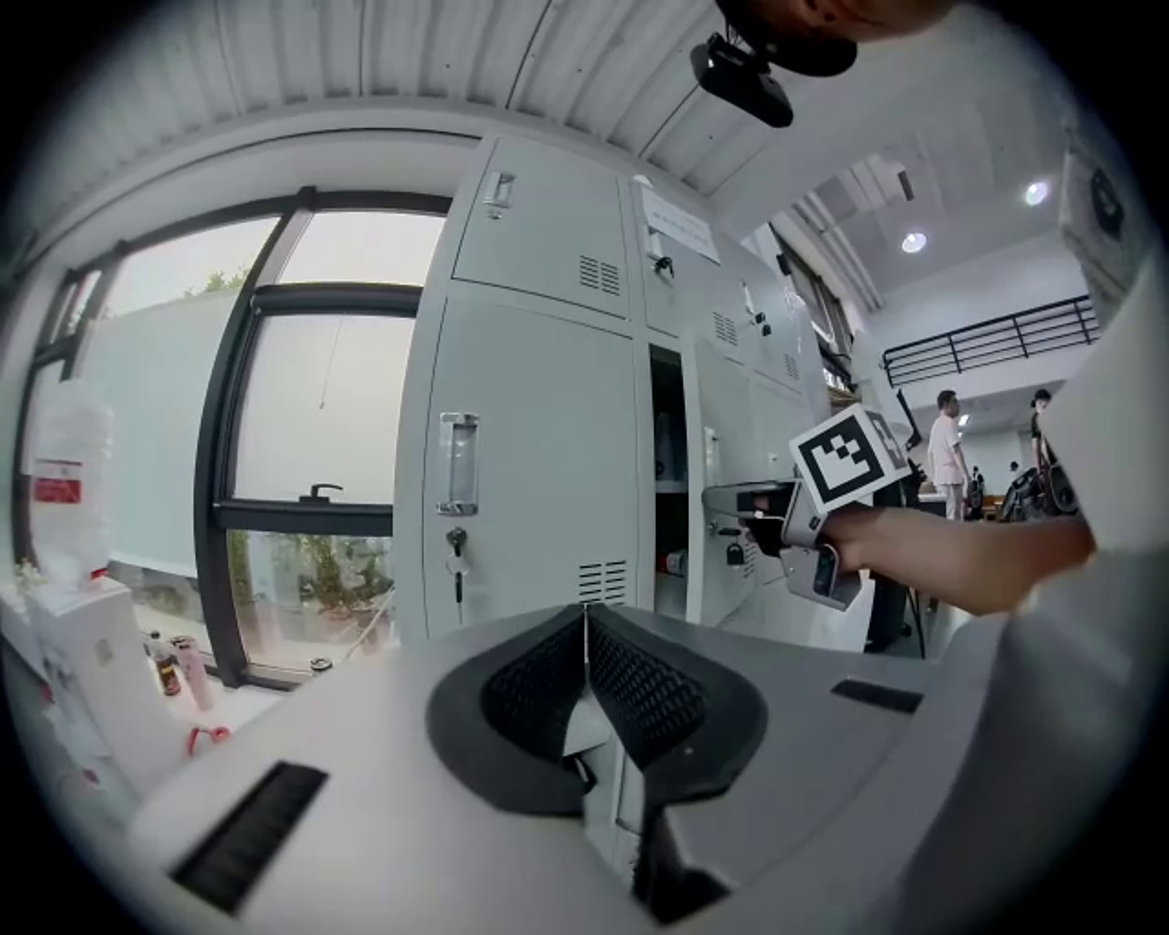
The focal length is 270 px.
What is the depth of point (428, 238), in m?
0.956
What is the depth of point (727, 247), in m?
0.566
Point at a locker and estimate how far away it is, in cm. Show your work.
Pixel: (545, 388)
Endpoints: (426, 468), (636, 468)
Apparent size = 636 − 426 = 210 px
True size ≈ 25.4 cm
Depth = focal length × true size / apparent size = 270 × 25.4 / 210 = 32.7 cm
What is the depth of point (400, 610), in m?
0.236
